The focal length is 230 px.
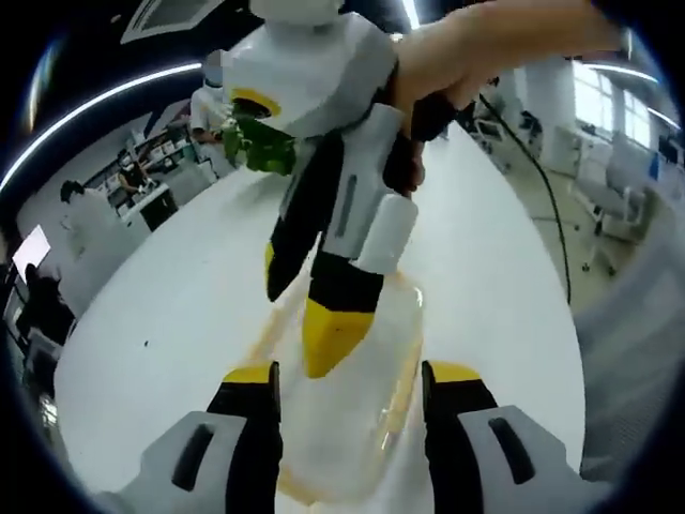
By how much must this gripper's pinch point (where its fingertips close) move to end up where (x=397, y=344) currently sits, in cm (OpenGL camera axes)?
(5.0, -3.5, -8.5)

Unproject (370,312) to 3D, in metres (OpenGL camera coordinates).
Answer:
(0.010, -0.025, -0.103)

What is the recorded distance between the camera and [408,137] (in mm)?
95

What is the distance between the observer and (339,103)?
2.92 inches

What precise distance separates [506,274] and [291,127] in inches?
11.20

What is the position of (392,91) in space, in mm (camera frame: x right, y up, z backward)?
(19, 74, -81)

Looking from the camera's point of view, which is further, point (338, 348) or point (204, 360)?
point (204, 360)

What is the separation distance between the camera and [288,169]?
56.6 cm

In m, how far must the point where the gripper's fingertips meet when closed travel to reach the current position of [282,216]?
0.094

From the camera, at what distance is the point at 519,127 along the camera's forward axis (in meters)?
2.518

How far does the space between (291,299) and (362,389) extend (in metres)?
0.146

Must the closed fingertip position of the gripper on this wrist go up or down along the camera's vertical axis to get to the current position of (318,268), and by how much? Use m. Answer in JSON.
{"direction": "up", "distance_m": 0.046}

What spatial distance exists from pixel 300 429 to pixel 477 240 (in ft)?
1.075

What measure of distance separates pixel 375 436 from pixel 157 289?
0.491 meters

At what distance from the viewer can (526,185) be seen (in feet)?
6.410

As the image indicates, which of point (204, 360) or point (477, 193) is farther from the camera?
point (477, 193)

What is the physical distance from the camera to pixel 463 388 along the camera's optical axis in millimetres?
69

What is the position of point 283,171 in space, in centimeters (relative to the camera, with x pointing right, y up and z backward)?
(-18.1, 23.2, -56.9)

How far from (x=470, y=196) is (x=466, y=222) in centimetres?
10.2

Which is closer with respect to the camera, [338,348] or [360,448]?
[338,348]

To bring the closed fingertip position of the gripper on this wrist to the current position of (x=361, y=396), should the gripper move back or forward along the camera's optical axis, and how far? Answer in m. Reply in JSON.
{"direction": "forward", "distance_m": 0.050}

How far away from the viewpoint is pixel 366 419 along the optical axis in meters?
0.157

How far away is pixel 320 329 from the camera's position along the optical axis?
0.099 m

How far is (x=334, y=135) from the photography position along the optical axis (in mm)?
114

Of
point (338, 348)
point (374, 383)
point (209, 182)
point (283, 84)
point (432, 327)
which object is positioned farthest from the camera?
point (209, 182)

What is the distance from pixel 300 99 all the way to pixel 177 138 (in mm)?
4814

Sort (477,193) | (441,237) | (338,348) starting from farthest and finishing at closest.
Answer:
(477,193), (441,237), (338,348)
